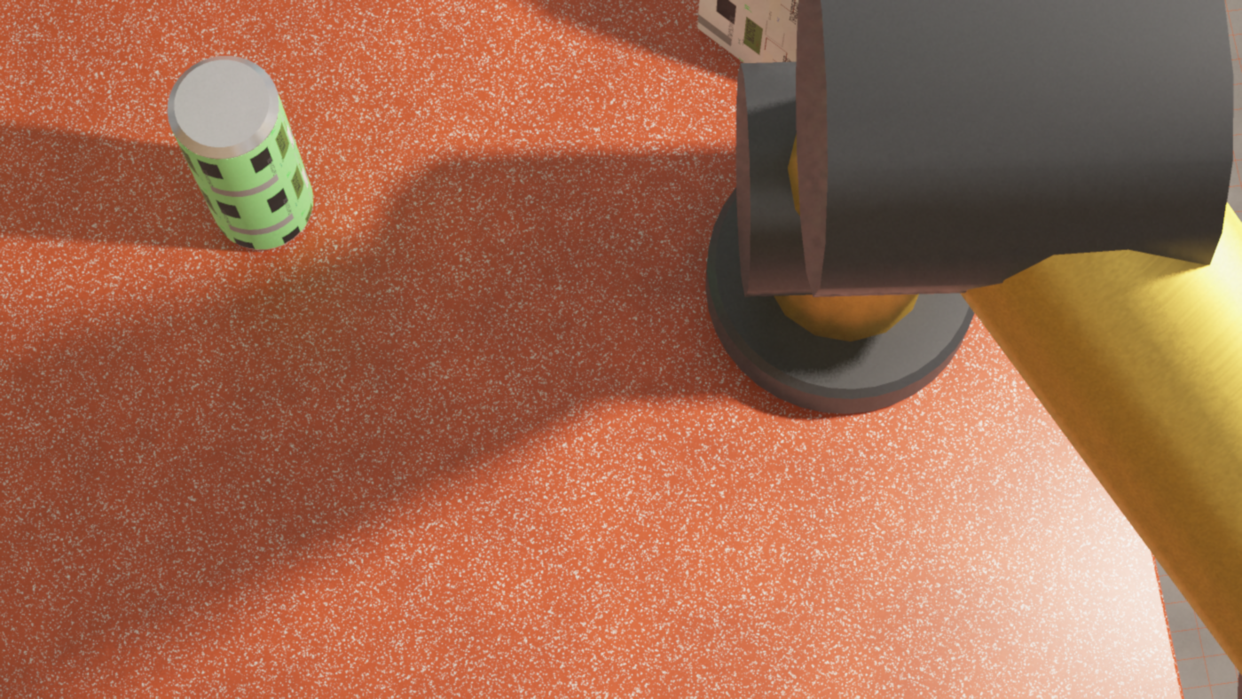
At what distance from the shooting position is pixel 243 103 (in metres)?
1.094

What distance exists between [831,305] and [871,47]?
1.520ft

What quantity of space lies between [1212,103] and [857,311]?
1.534 ft

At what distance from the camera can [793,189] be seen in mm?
999

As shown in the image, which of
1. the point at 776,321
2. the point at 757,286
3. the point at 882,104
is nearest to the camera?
the point at 882,104

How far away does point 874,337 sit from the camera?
45.75 inches

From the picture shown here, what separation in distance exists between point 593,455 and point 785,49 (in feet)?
0.758

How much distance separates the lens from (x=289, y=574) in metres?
1.162

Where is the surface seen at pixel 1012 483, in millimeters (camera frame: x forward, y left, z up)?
(1175, -199, -68)

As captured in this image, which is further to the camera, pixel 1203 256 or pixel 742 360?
pixel 742 360

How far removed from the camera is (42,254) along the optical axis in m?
1.214

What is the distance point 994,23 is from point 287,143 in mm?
541

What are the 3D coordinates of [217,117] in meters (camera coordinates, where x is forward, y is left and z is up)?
(1.092, 0.190, 0.109)

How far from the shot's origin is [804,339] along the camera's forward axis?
3.812ft

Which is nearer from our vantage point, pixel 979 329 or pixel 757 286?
pixel 757 286

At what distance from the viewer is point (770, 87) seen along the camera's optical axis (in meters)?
1.025

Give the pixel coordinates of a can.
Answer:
(241, 151)

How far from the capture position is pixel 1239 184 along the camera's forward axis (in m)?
2.056
